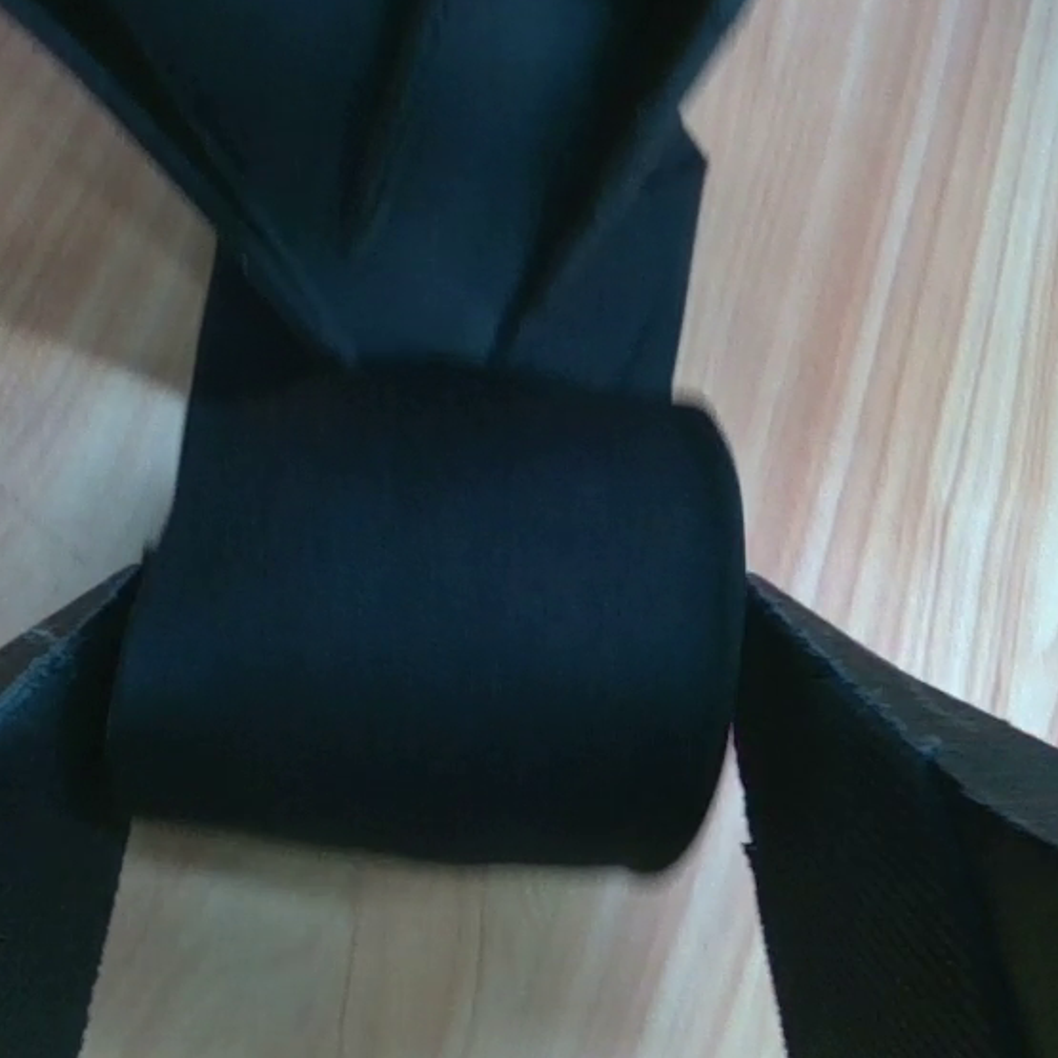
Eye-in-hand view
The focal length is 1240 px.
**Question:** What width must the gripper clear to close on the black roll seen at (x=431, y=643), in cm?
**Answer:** 5.9

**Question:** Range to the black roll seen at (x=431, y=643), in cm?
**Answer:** 12.1

